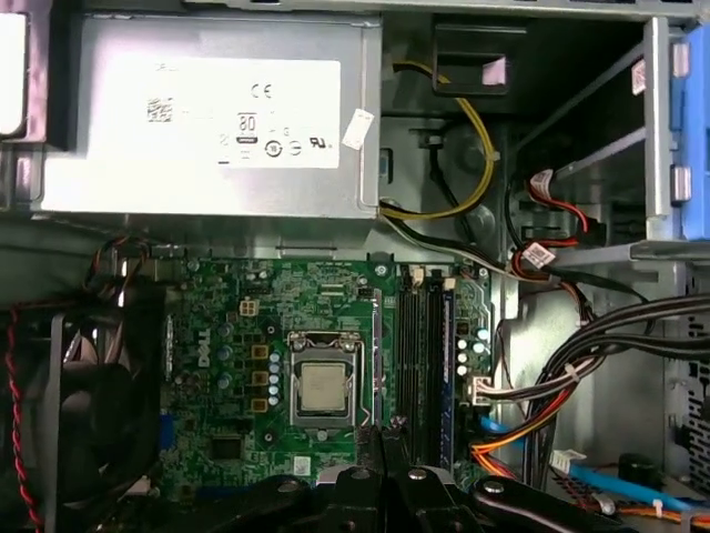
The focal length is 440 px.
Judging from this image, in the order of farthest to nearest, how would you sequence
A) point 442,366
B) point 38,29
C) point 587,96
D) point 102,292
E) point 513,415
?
1. point 513,415
2. point 442,366
3. point 102,292
4. point 587,96
5. point 38,29

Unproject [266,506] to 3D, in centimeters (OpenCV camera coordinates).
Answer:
(-2.0, 5.5, 10.2)

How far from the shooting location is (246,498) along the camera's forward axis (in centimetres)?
10.2

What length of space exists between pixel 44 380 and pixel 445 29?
0.678 ft

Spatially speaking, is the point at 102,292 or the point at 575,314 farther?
the point at 575,314

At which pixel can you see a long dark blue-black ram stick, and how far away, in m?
(446,368), 0.297 m

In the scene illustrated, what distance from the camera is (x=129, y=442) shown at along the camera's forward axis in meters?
0.231

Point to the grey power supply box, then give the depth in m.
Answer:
[212,117], 0.170 m

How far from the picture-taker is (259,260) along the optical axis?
1.023 ft

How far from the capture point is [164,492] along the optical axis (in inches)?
11.97

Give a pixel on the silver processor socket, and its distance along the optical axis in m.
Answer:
(323, 391), 0.304 m

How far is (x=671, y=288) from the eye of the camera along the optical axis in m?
0.275

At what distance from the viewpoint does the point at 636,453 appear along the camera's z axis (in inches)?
12.08

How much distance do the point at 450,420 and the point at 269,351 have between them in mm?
133

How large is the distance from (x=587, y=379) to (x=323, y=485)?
0.293 metres

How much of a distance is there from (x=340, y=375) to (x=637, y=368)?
230 millimetres

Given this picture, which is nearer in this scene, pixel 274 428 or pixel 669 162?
pixel 669 162

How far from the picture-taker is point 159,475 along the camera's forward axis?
0.304 m

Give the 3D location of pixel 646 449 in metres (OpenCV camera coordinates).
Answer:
(0.225, 0.136, 0.334)

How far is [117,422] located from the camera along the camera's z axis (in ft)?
0.696
